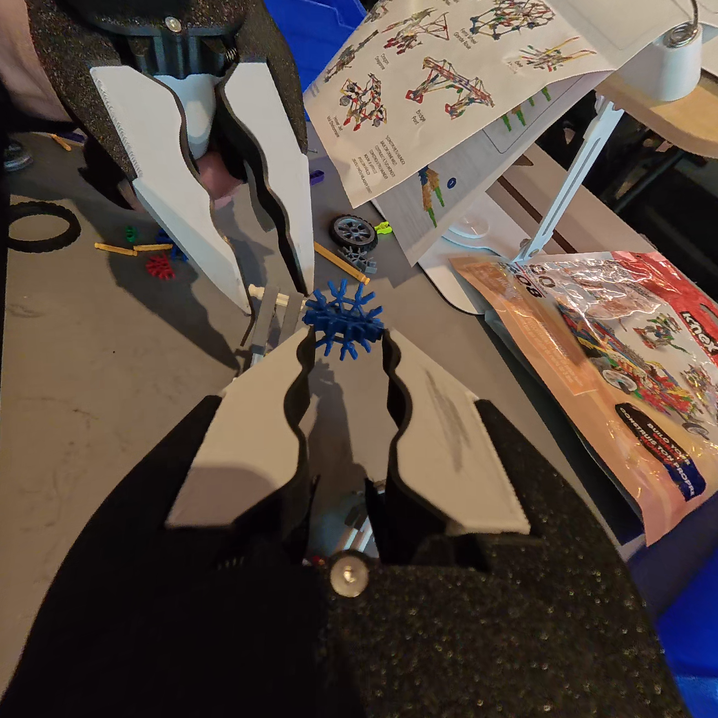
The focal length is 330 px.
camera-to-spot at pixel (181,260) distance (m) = 0.24
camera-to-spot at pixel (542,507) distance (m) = 0.07
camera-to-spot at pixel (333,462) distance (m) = 0.19
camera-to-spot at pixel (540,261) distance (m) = 0.36
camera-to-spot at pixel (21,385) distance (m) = 0.17
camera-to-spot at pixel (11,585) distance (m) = 0.13
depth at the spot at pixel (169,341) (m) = 0.20
